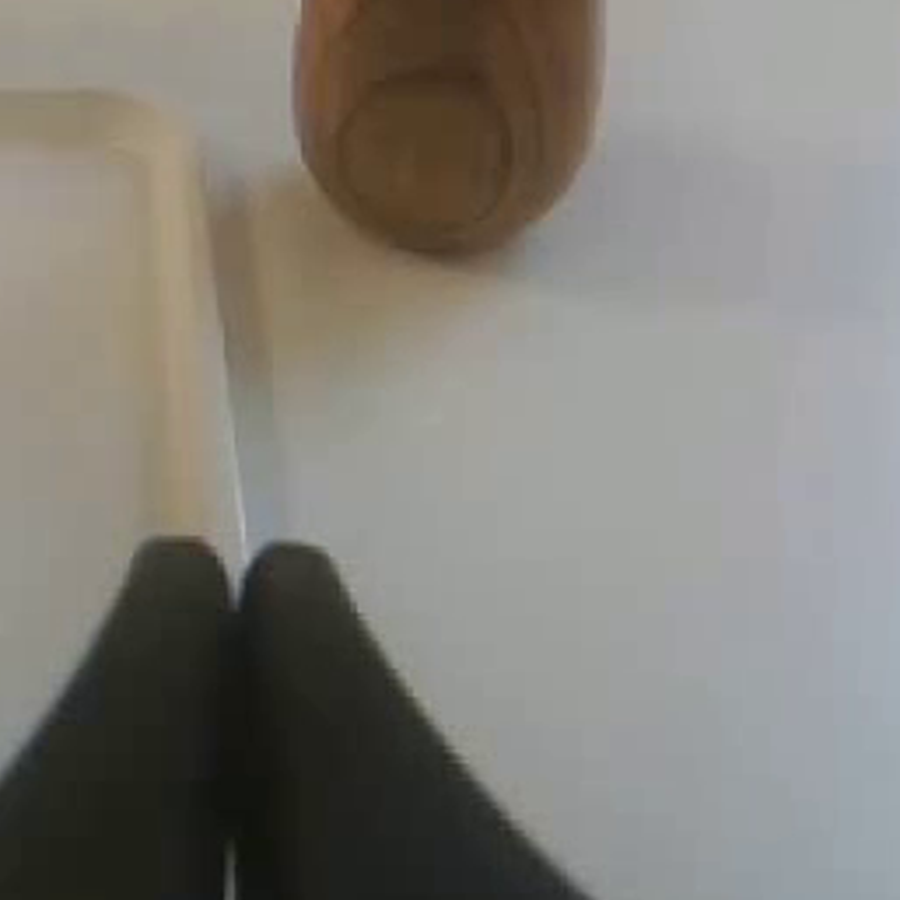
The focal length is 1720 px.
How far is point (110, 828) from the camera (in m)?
0.08
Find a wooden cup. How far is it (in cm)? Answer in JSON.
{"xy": [446, 43], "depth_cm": 41.0}
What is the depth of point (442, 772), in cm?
8.6
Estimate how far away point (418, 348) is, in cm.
42.0
